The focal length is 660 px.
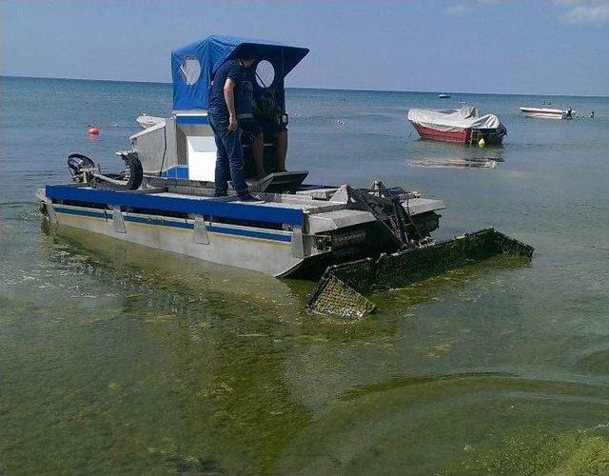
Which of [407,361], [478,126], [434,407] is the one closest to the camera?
[434,407]

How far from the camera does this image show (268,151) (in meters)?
10.8

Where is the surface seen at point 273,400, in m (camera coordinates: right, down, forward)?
(-0.26, 1.37, 5.60)

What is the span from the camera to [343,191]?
9.28m

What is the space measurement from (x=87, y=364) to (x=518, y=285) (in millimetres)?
5652

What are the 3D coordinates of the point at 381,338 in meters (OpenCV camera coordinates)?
(0.81, 1.06, 7.03)

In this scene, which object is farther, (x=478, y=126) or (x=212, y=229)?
(x=478, y=126)

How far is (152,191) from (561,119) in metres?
66.3

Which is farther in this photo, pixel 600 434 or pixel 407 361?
pixel 407 361

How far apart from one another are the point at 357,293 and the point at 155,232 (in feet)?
13.7

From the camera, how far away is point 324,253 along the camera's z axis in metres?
8.48

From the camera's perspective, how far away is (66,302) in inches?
328

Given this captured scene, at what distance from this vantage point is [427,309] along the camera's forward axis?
7.98 meters

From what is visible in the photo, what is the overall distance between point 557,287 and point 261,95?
208 inches

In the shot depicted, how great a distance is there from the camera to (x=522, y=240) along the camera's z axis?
11.8 meters

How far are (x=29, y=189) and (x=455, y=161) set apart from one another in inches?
652

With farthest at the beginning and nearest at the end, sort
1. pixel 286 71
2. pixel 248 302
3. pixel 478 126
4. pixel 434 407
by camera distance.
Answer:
1. pixel 478 126
2. pixel 286 71
3. pixel 248 302
4. pixel 434 407

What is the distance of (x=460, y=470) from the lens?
4441 mm

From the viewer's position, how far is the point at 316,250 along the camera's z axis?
8523 mm

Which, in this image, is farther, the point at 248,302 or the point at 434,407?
the point at 248,302

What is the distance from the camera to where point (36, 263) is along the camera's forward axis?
1031 centimetres

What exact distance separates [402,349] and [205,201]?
13.2 feet

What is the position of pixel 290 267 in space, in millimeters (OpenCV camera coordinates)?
(-183, 386, 8812)
